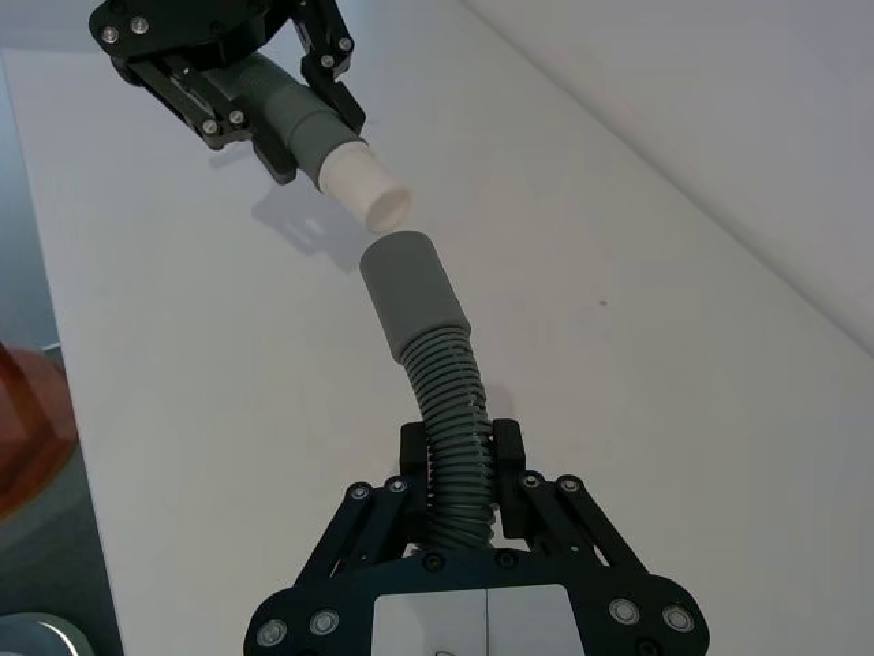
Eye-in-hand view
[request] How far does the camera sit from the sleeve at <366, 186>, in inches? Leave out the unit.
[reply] 7.5
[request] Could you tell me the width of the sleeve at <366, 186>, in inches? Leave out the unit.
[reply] 0.8
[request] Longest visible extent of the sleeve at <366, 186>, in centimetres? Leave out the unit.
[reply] 3.5
